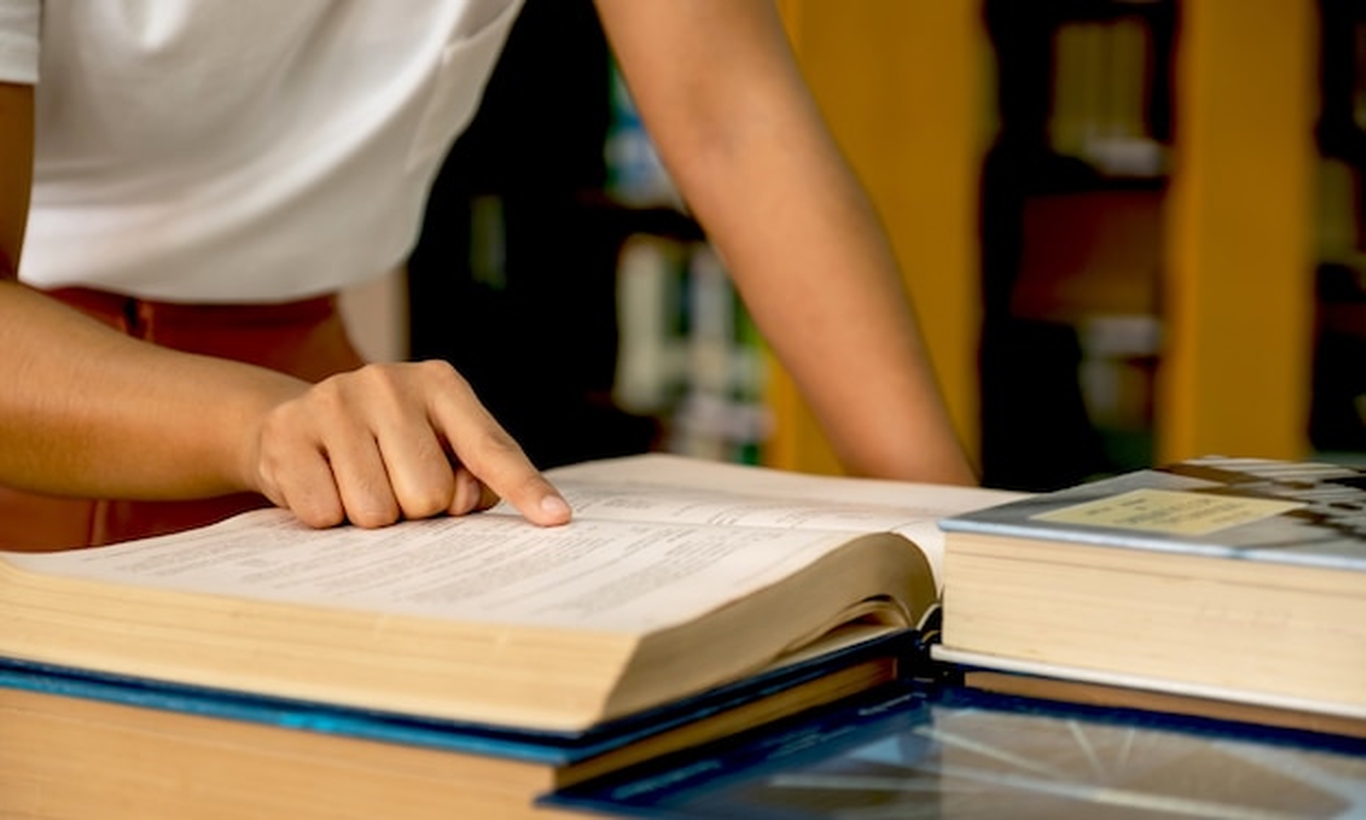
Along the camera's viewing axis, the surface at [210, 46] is 166.5 centimetres out.
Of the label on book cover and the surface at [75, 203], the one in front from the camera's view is the label on book cover.
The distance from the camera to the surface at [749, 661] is 107.2 centimetres.
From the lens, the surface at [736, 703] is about 106.8 centimetres away.
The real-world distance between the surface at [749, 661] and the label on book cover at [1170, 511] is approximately 20.8 centimetres.
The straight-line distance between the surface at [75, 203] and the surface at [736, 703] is 81.8 centimetres.
